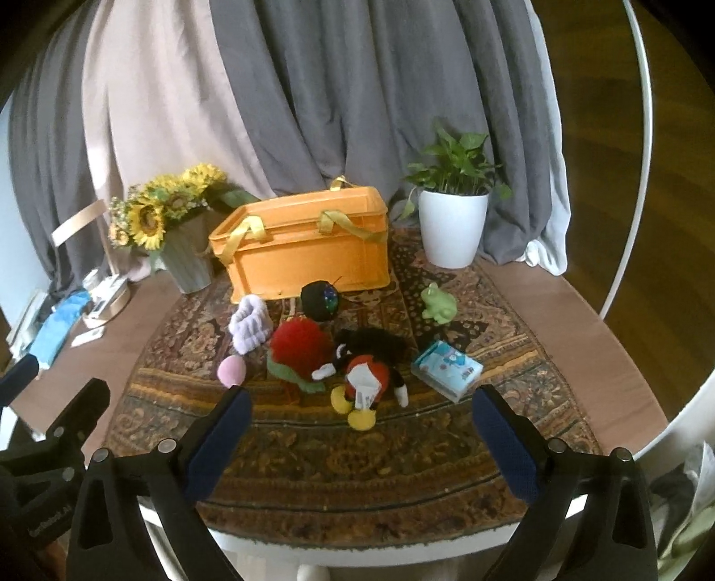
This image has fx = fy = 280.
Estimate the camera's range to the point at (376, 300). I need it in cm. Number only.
46

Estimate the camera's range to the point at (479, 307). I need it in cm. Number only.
42

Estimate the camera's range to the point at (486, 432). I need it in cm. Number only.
9

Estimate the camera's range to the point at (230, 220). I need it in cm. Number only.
46

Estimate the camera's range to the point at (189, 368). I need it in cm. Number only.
36

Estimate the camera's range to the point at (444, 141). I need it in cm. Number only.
43

